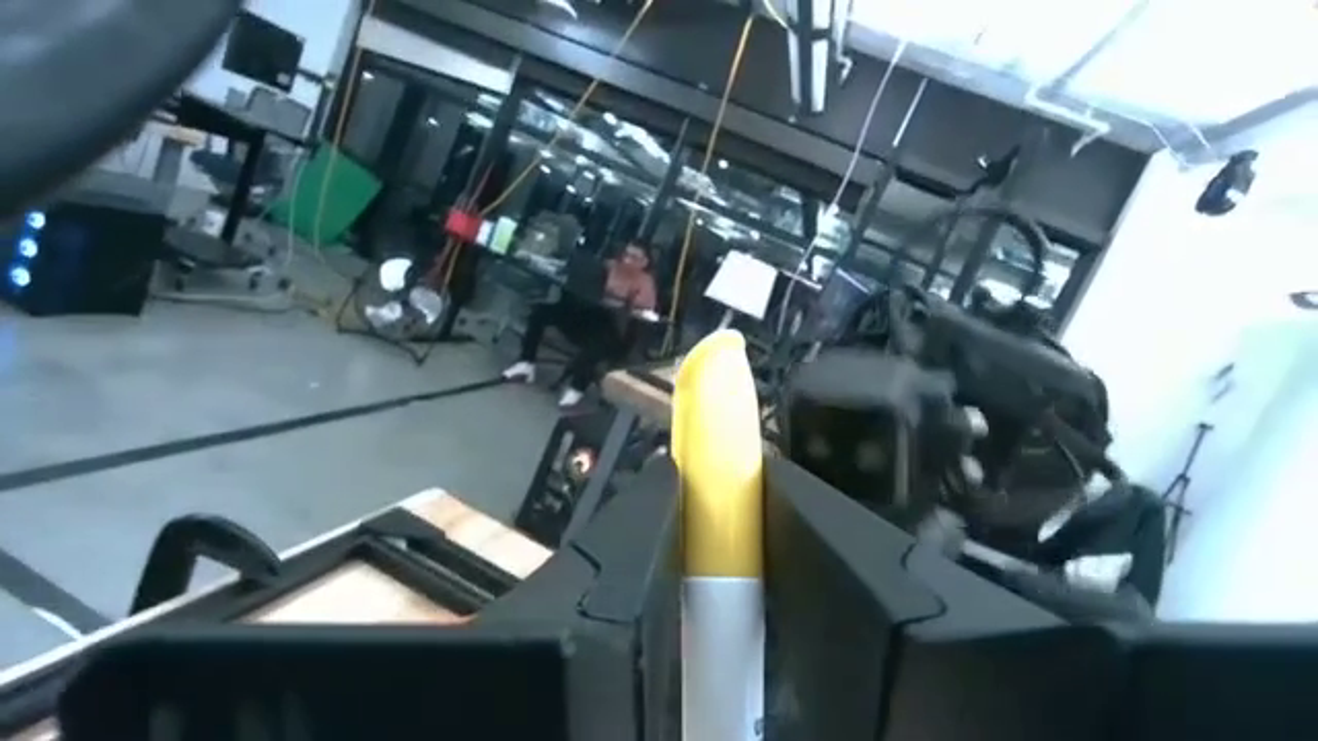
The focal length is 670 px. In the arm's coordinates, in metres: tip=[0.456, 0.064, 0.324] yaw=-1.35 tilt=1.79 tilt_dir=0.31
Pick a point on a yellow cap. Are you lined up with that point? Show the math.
Yellow cap: pixel (715, 404)
Where the gripper would land if lowered vertically: (725, 492)
Gap right in the image ≈ -0.007 m
Gap up in the image ≈ -0.006 m, after correcting for the viewing angle (in raw pixels, the point is above the landing spot)
Image right, in the arm's axes = (cos(yaw), sin(yaw)) = (cos(-1.35), sin(-1.35)) = (0.219, -0.976)
Image up, in the arm's axes = (-sin(yaw), cos(yaw)) = (0.976, 0.219)
Move = gap right × image right + gap up × image up = -0.007 × (0.219, -0.976) + (-0.006) × (0.976, 0.219) = (-0.007, 0.006) m
Goal = tip + move = (0.456, 0.064) + (-0.007, 0.006) = (0.449, 0.070) m
Distance to move = √((-0.007)² + 0.006²) = 0.009 m
Lined up (within 0.02 m)? 0.009 < 0.02, so yes
